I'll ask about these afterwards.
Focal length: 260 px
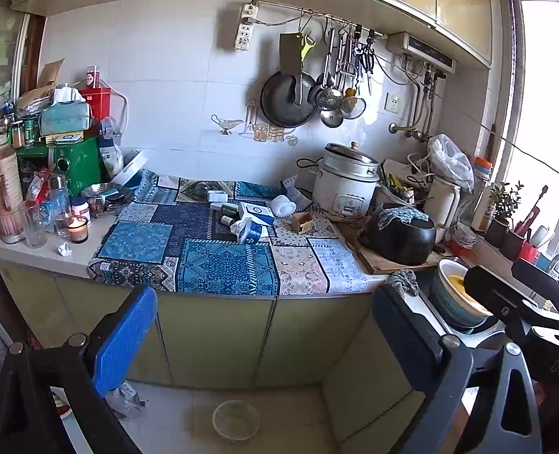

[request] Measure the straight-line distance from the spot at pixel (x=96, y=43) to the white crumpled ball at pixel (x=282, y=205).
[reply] A string stretched from the spot at pixel (x=96, y=43) to the white crumpled ball at pixel (x=282, y=205) would measure 1034 mm.
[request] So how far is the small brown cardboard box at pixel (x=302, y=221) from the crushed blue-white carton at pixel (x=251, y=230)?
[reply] The real-world distance between the small brown cardboard box at pixel (x=302, y=221) and the crushed blue-white carton at pixel (x=251, y=230) is approximately 264 mm.
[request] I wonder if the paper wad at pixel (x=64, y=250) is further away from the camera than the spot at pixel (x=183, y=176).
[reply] no
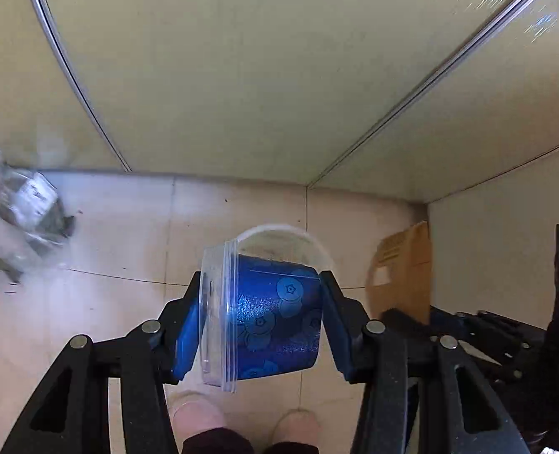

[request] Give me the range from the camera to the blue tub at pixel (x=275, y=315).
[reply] The blue tub at pixel (x=275, y=315) has a depth from the camera of 102 mm.
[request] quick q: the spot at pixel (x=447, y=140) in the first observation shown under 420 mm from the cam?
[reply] no
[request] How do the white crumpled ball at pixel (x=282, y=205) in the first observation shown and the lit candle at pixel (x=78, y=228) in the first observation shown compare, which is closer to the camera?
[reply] Checking the white crumpled ball at pixel (x=282, y=205) in the first observation shown against the lit candle at pixel (x=78, y=228) in the first observation shown, the one with less depth is the lit candle.
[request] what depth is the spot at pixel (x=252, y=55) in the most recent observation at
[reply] From the lens, the spot at pixel (x=252, y=55) in the most recent observation is about 182 mm away.
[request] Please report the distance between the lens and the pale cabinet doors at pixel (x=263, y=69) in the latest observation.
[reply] From where the picture was taken, the pale cabinet doors at pixel (x=263, y=69) in the latest observation is about 201 mm away.
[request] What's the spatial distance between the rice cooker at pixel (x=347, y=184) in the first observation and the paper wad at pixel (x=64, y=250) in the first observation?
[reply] From the rice cooker at pixel (x=347, y=184) in the first observation to the paper wad at pixel (x=64, y=250) in the first observation it is 924 mm.
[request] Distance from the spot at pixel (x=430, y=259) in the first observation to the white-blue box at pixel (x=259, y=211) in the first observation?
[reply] distance from the white-blue box at pixel (x=259, y=211) in the first observation to the spot at pixel (x=430, y=259) in the first observation is roughly 631 mm
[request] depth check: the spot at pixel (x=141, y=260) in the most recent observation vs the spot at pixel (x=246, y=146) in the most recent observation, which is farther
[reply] Between the spot at pixel (x=246, y=146) in the most recent observation and the spot at pixel (x=141, y=260) in the most recent observation, the one that lies farther from the camera is the spot at pixel (x=141, y=260) in the most recent observation.
